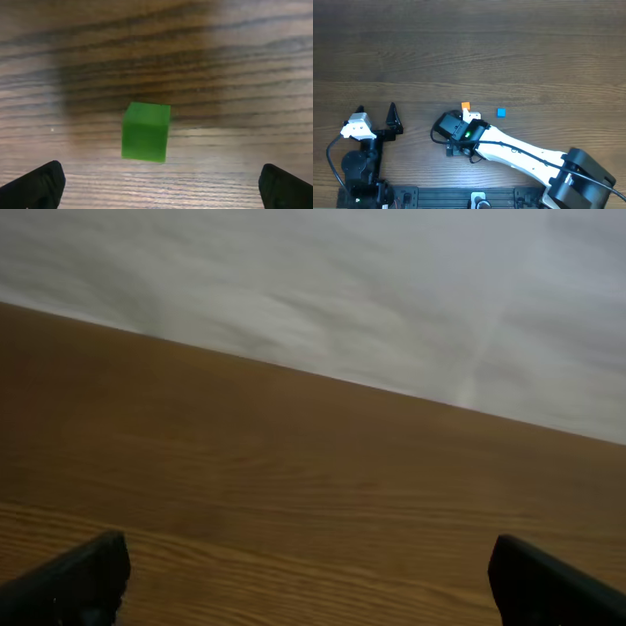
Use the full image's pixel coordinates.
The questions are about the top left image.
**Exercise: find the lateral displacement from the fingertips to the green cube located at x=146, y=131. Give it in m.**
left: 0.009 m

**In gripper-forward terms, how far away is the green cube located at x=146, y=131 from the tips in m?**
approximately 0.019 m

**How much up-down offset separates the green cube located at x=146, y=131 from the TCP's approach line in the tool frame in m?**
up: 0.012 m

